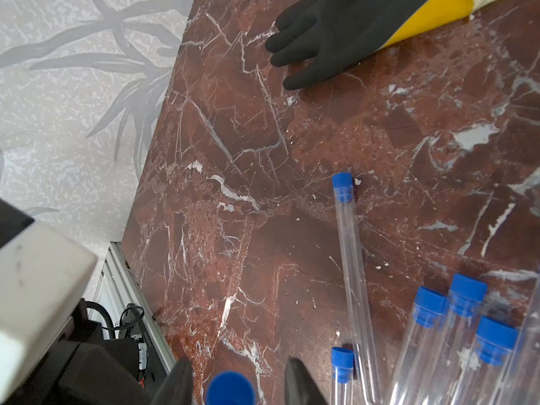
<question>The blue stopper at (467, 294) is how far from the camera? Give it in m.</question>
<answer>approximately 0.162 m</answer>
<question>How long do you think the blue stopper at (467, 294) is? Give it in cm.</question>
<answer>approximately 2.0 cm</answer>
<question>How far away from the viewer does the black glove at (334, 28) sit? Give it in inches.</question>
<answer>approximately 10.0 in</answer>
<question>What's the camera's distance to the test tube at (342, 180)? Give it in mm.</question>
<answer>approximately 237 mm</answer>
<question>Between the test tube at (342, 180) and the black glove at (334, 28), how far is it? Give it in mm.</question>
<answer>approximately 126 mm</answer>
